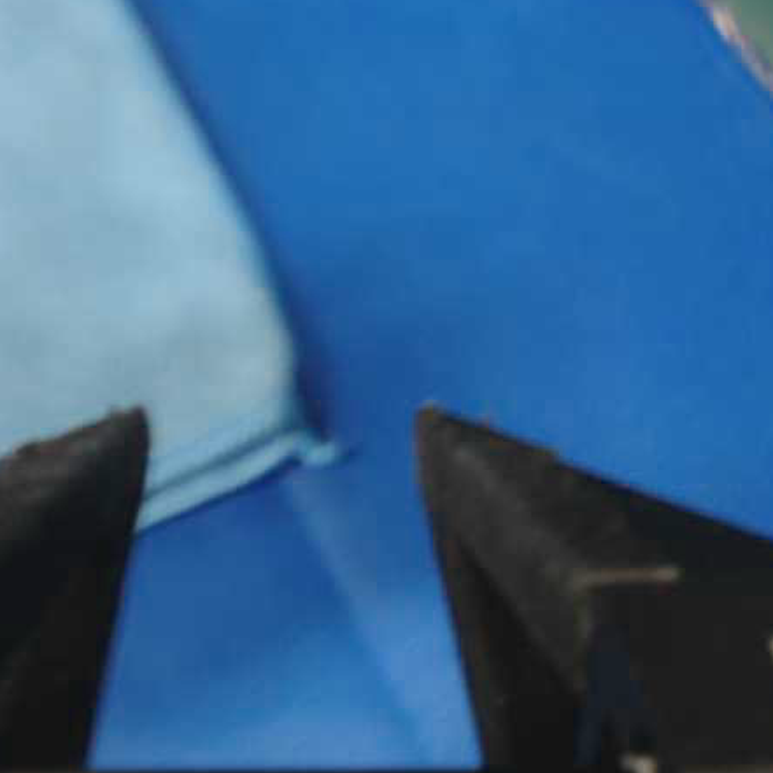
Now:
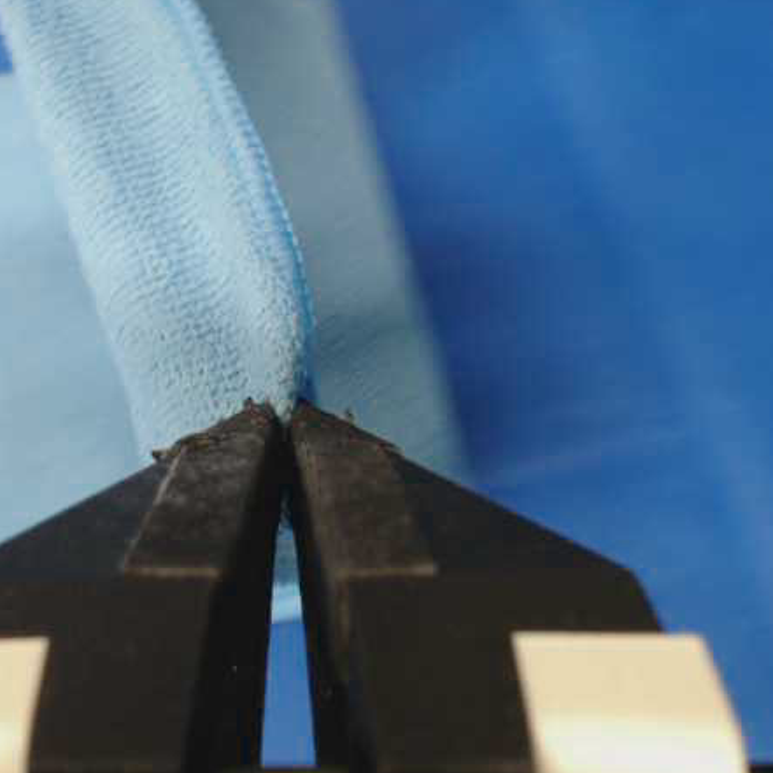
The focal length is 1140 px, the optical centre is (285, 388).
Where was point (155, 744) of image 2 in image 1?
on the gripper
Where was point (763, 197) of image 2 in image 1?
[321, 144]
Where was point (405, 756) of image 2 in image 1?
on the gripper
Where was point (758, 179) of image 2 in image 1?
[313, 128]
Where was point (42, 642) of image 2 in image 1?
on the gripper
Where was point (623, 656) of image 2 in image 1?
on the gripper
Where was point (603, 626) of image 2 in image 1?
on the gripper
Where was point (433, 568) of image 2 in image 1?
on the gripper
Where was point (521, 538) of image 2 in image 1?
on the gripper
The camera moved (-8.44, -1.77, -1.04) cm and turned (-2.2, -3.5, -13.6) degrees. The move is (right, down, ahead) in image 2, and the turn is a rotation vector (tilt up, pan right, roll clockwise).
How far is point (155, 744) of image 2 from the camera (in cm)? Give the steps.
Match in image 1: it moves with the camera, so can't triangulate
Estimated depth ≈ 7.7 cm
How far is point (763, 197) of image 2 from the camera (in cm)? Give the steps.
Match in image 1: (321, 144)
Lens distortion: small
Without the rotation = (321, 144) rotated by (2.2, 3.5, 13.6) degrees = (453, 121)
Disparity in x = 453 - 763 = -310 px
Pixels from centre = 453 - 285 = 168 px
Depth = (focal length * move right - pixels from centre * move ahead) / disparity = (1140 * (-8.44) - 168 * (-1.04)) / (-310) = (-9621.6 - (-174.72)) / (-310) = -9446.88 / (-310) = 30.5 cm
